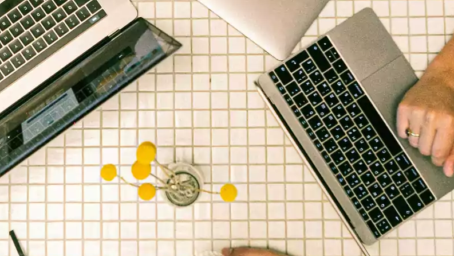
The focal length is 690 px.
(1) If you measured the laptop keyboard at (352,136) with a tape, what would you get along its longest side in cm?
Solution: 26 centimeters
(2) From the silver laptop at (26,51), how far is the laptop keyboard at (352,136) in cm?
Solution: 44 centimeters
